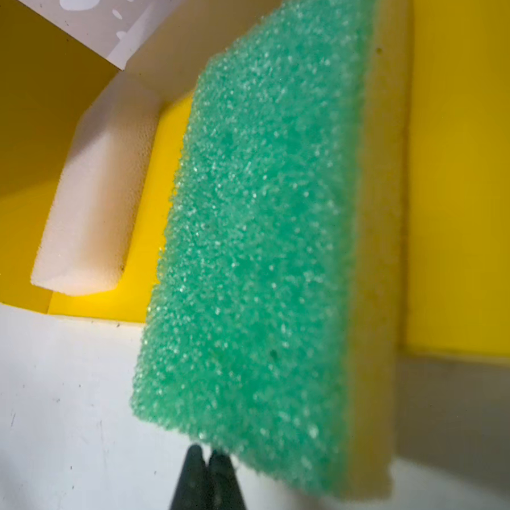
**If the white sponge near (93, 210) started tipping sideways toward the green sponge near (268, 347), which side of the white sponge near (93, 210), right or left as the camera sees it, would need a brace?
A. right
B. left**
A

**From the camera's viewpoint, on which side of the green sponge near (268, 347) is the white sponge near (93, 210) not located: left or right?
A. right
B. left**
A

**Compared with the green sponge near (268, 347), does the white sponge near (93, 210) need the focus ring turned more toward infinity?
A. yes
B. no**
A

**For an observer way out past the white sponge near (93, 210) and the green sponge near (268, 347), facing the camera, which would be the background object, the green sponge near (268, 347) or the white sponge near (93, 210)?
A. the green sponge
B. the white sponge**
A

**If this photo were flipped upside down, would the white sponge near (93, 210) appear above the green sponge near (268, 347)?
A. no
B. yes**
A

